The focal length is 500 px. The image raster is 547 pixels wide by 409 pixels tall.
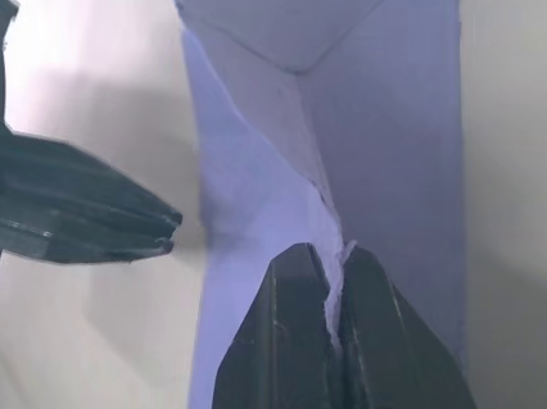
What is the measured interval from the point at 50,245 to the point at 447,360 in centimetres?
10.6

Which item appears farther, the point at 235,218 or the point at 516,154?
the point at 235,218

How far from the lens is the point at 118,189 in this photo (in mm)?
134

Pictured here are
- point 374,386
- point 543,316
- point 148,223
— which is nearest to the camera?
point 374,386

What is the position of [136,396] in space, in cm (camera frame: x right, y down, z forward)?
(-4.5, 6.4, 16.7)

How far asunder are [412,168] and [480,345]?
0.119 ft

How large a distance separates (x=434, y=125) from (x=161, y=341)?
0.11 m

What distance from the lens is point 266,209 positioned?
0.13 meters

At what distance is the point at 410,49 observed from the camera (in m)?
0.10

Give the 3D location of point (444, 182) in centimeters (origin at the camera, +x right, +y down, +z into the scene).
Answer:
(3.4, -0.4, 9.9)

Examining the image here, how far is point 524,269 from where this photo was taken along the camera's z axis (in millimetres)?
87

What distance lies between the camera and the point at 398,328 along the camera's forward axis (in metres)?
0.07

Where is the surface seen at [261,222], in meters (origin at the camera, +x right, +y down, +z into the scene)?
(-0.003, 0.005, 0.135)

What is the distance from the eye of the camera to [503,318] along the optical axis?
0.290 feet

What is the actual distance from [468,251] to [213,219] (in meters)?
0.08

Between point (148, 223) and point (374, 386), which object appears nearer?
point (374, 386)

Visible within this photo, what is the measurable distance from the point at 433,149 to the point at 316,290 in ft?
0.15

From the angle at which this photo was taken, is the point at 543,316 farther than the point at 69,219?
No

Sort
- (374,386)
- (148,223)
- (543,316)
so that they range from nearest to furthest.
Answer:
(374,386) → (543,316) → (148,223)

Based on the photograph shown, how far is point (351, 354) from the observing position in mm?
64

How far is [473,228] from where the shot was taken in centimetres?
9.4

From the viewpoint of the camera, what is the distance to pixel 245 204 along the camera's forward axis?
0.456ft
